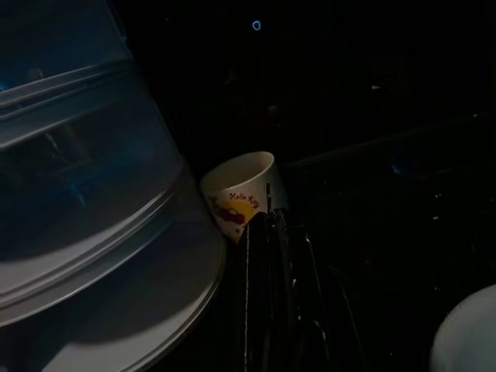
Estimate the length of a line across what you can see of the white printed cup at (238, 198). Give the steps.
Real size ≈ 8.3 cm
Edges: (211, 212), (280, 177)
Size in pixels = √((280 - 211)² + (212 - 177)²) = 77 px
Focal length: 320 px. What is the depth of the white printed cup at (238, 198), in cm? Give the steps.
Depth = focal length × real size / size in pixels = 320 × 8.3 / 77 = 34.5 cm
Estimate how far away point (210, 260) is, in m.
0.326
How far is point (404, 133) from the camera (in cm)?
36.6
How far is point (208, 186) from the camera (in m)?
0.345
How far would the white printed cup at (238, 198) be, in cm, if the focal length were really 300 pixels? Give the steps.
Depth = focal length × real size / size in pixels = 300 × 8.3 / 77 = 32.3 cm
